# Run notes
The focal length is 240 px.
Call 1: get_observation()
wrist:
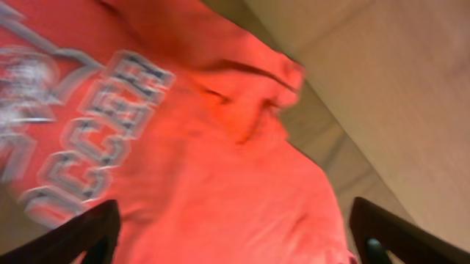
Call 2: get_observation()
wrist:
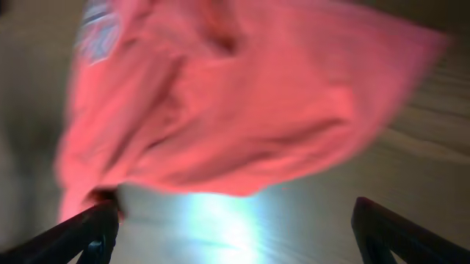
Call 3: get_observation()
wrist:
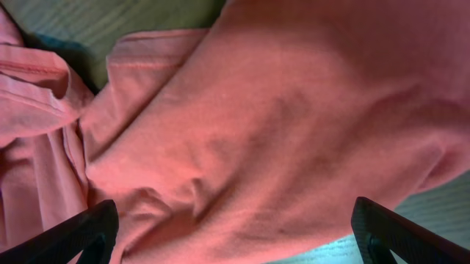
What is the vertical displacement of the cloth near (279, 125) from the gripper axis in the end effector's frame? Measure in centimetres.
Up by 0.9cm.
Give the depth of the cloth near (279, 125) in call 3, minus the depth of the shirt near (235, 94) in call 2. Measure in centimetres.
-12.5cm.
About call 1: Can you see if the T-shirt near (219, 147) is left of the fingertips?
Yes.
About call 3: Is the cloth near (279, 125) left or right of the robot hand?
Right.
